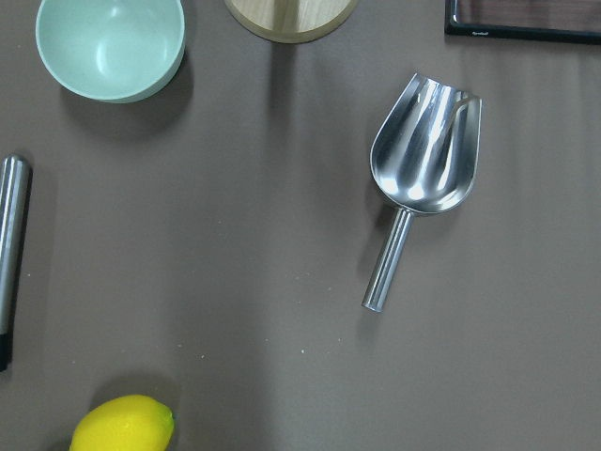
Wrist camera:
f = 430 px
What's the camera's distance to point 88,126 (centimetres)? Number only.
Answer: 44.1
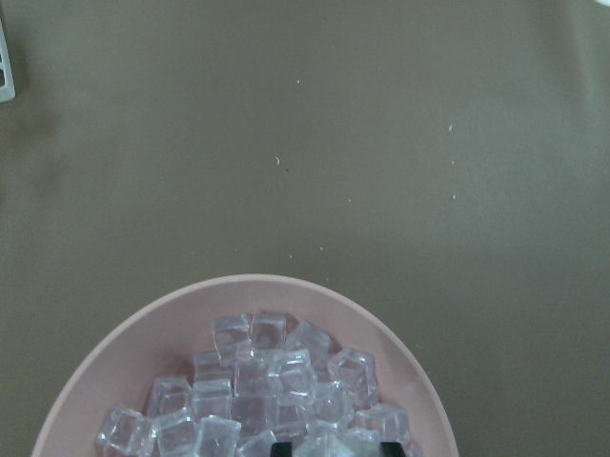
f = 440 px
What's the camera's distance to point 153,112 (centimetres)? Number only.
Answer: 38.1
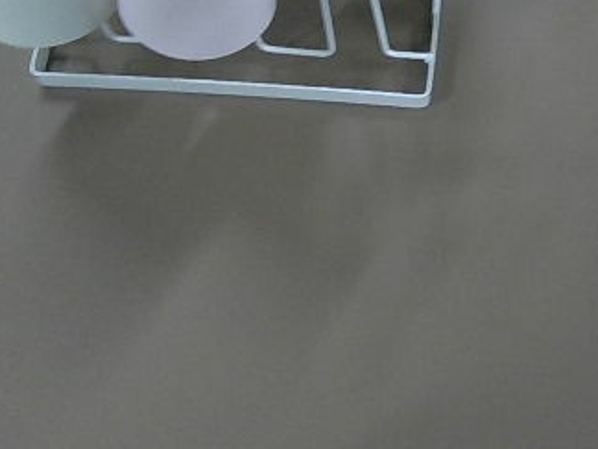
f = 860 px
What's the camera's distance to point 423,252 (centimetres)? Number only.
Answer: 45.6
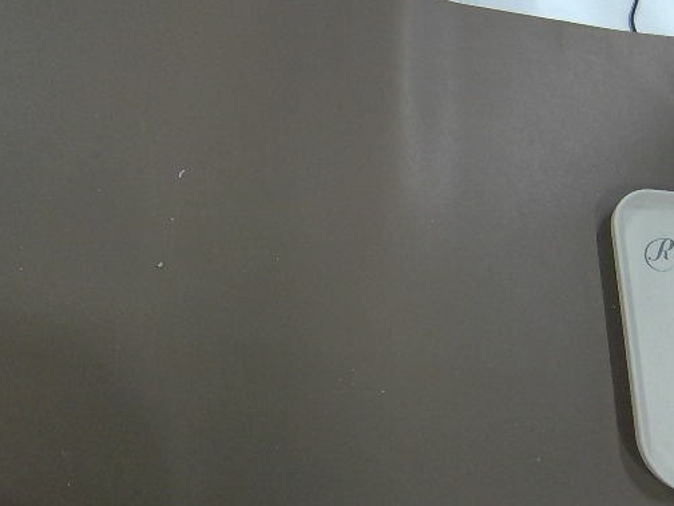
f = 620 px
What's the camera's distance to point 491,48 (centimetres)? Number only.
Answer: 52.9
